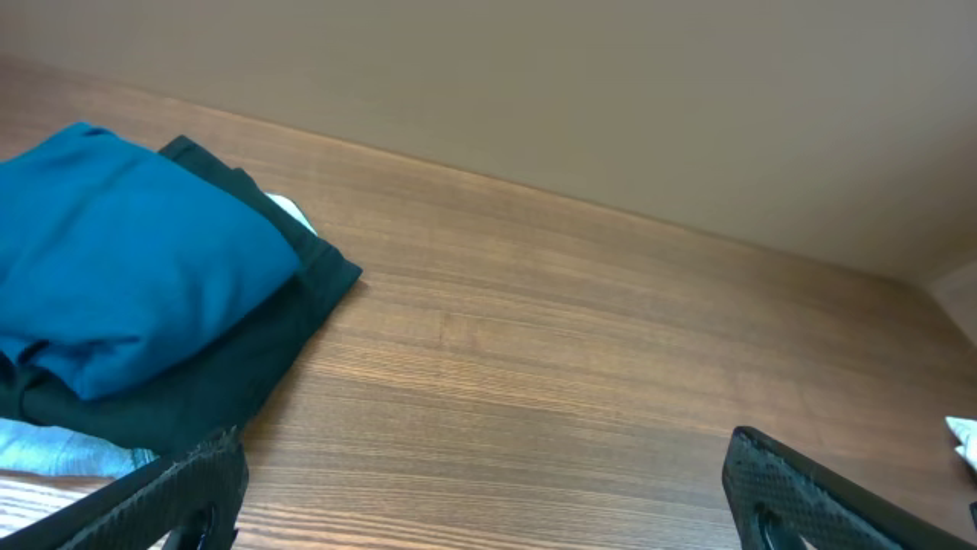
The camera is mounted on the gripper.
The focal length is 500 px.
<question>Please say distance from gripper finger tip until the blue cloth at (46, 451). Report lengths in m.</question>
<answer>The gap is 0.384 m.</answer>
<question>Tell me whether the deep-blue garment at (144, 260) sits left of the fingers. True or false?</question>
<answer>True.</answer>
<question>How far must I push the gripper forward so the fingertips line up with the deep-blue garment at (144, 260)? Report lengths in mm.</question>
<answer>Still 241 mm.</answer>
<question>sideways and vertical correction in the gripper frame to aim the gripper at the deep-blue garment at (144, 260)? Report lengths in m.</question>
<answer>Move 0.242 m to the left and 0.069 m down.</answer>
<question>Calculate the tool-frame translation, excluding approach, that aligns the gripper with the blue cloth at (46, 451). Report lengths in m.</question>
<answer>The sideways and vertical offset from the gripper's axis to the blue cloth at (46, 451) is 0.295 m to the left and 0.176 m down.</answer>
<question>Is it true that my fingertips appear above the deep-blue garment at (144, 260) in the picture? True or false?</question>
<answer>False.</answer>
